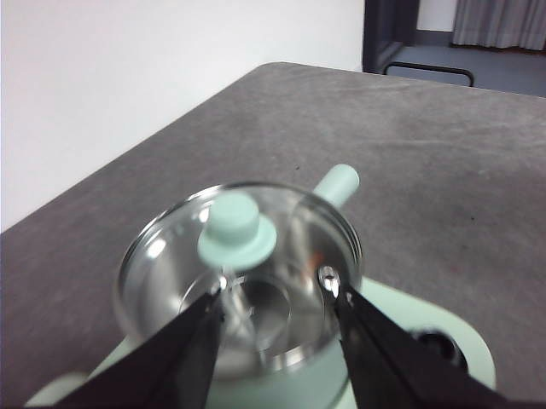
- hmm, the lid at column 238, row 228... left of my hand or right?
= left
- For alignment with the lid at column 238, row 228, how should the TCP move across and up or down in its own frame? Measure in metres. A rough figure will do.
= 0.02 left / 0.02 down
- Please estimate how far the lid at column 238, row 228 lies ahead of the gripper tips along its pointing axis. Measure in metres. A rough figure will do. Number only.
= 0.10
